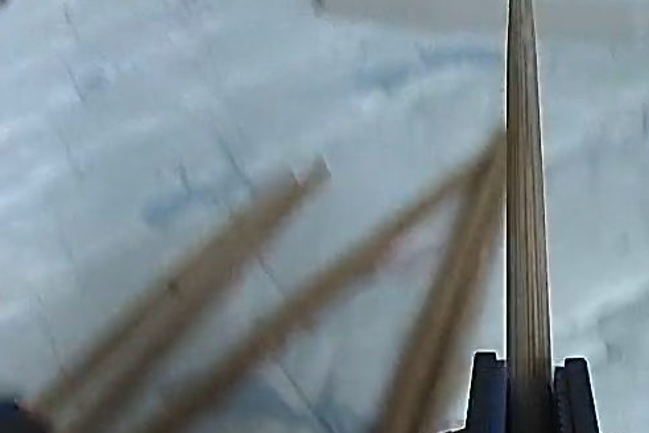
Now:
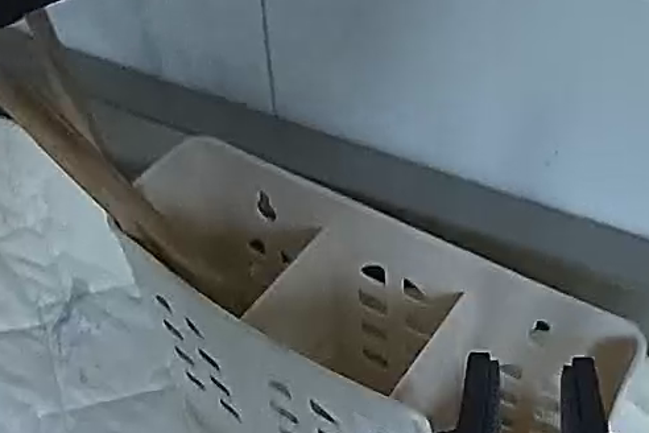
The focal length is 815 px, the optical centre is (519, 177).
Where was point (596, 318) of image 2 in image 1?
out of view
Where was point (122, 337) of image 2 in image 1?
out of view
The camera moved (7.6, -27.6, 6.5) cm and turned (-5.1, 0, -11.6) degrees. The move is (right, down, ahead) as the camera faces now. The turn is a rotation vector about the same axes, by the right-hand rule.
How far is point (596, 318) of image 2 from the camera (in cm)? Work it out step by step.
Match in image 1: out of view, so can't triangulate
Depth by eye ≈ 27.1 cm
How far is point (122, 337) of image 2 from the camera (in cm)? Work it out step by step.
Match in image 1: out of view, so can't triangulate
Depth by eye ≈ 39.7 cm
